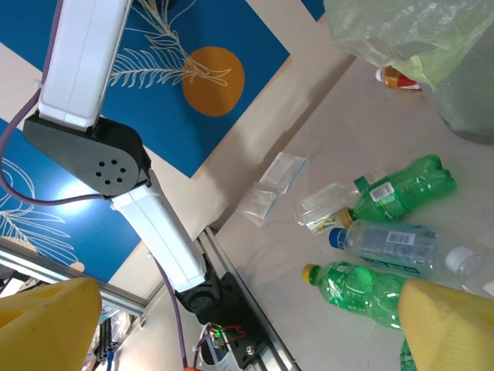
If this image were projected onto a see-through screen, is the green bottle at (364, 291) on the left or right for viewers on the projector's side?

right

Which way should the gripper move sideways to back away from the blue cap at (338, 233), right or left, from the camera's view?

left

